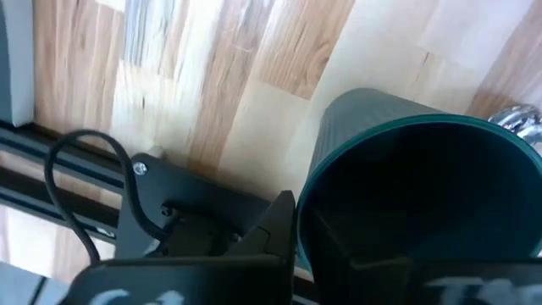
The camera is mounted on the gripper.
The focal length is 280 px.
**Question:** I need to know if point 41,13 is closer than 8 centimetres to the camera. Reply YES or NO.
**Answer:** NO

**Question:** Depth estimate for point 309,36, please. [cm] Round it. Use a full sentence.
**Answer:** In this image, the depth of point 309,36 is roughly 17 centimetres.

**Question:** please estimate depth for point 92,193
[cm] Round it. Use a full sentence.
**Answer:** From where the picture was taken, point 92,193 is about 24 centimetres away.

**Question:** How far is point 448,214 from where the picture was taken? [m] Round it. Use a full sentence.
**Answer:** From where the picture was taken, point 448,214 is about 0.12 metres away.

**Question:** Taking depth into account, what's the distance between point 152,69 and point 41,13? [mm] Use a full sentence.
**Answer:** The segment joining point 152,69 and point 41,13 has a length of 82 millimetres.

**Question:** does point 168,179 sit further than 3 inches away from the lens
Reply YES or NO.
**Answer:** YES

